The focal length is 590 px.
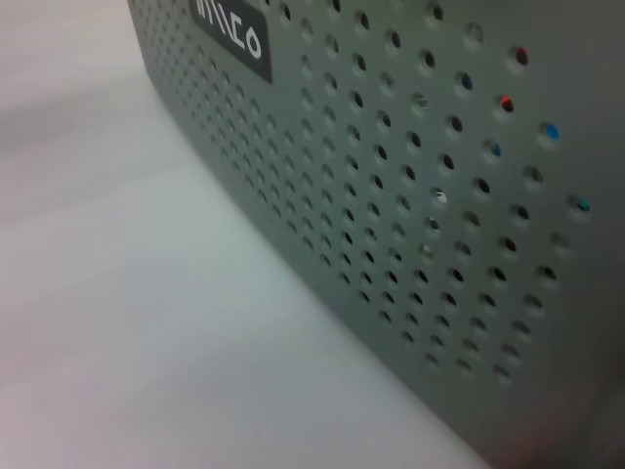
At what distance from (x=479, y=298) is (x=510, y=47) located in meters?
0.062

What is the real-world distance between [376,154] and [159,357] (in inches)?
5.06

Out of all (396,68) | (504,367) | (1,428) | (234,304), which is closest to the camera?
(396,68)

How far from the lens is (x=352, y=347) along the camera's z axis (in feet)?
0.752

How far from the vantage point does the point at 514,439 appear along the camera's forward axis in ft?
0.523

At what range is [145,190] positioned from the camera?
289mm

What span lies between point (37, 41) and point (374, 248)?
12.38 inches

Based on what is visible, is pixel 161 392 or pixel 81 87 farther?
pixel 81 87

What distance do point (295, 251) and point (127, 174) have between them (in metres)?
0.118

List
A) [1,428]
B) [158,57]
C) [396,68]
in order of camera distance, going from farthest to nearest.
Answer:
[158,57] > [1,428] > [396,68]

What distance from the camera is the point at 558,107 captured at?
9.7 cm

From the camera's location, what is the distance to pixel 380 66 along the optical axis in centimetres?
12.9

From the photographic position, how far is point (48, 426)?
0.685ft

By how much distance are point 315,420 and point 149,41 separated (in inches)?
7.89

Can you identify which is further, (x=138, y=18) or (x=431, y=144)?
(x=138, y=18)

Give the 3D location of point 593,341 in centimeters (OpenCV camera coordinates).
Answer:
(5.4, 2.1, 11.8)

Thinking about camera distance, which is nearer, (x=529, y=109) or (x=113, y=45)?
(x=529, y=109)

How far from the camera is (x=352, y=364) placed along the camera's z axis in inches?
8.83

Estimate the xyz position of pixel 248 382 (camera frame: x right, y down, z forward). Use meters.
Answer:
(-0.026, 0.054, 0.220)

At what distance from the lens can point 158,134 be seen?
318mm

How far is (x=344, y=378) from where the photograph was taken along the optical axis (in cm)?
22.1

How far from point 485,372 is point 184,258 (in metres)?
0.150

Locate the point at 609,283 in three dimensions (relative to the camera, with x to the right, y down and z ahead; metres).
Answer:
(0.052, 0.008, 0.107)
